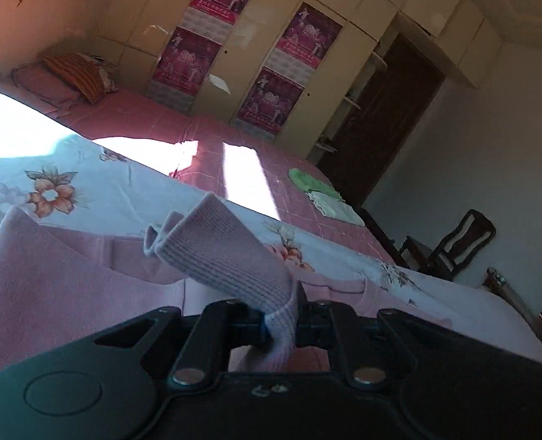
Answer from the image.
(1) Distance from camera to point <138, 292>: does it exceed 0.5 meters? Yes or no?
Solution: No
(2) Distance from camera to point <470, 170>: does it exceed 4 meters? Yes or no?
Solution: No
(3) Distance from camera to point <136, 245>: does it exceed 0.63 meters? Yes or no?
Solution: No
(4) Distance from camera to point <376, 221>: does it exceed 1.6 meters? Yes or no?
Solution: Yes
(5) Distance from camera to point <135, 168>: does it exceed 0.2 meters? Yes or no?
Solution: Yes
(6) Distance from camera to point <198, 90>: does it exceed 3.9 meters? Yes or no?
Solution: No
